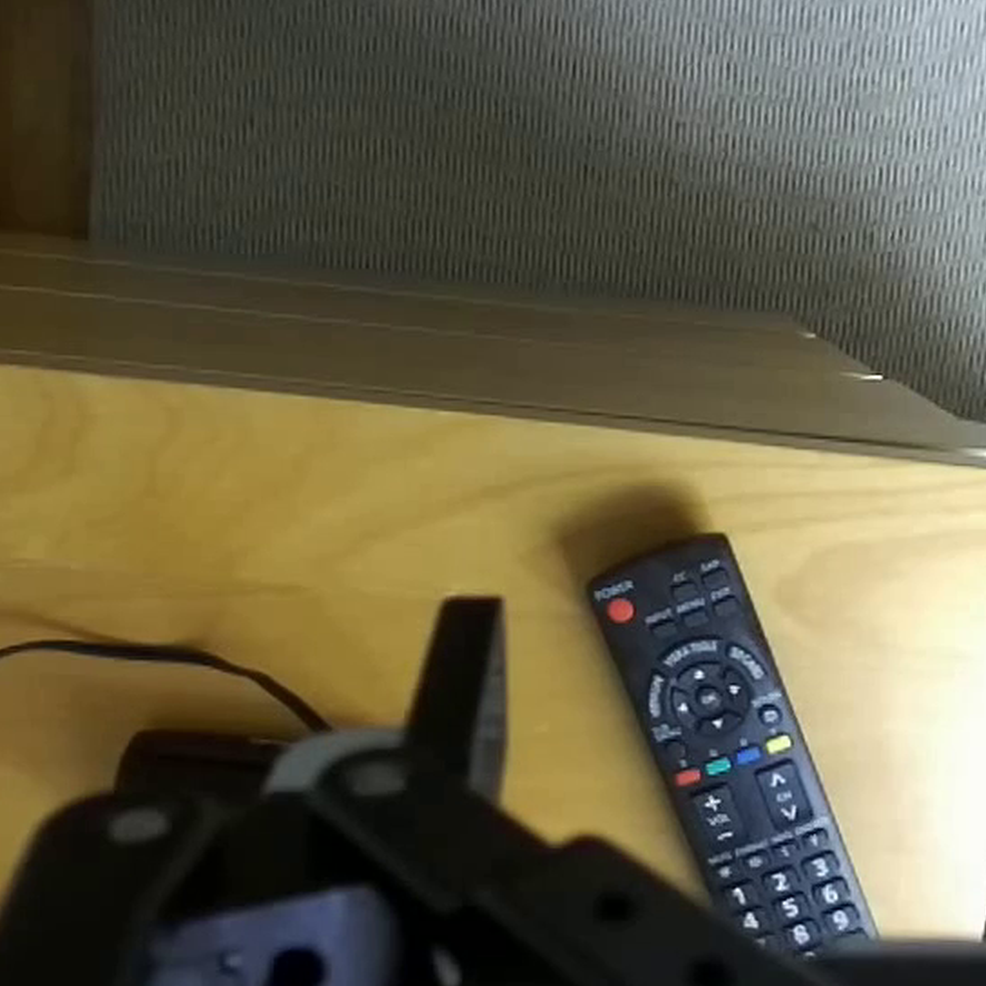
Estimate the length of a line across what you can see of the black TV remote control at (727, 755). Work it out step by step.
Physical size ~ 4.7 cm
Edges: (666, 780), (798, 728)
Size in the image = sqrt((798 - 666)**2 + (780 - 728)**2) = 142 px
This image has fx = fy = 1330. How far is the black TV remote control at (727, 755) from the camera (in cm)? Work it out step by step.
Depth = focal length * physical size / size in the image = 1330 * 4.7 / 142 = 44.0 cm
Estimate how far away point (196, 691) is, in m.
0.47
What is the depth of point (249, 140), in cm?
114.1
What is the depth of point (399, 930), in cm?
10.6
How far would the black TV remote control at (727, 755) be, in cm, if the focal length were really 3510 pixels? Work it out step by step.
Depth = focal length * physical size / size in the image = 3510 * 4.7 / 142 = 116.2 cm
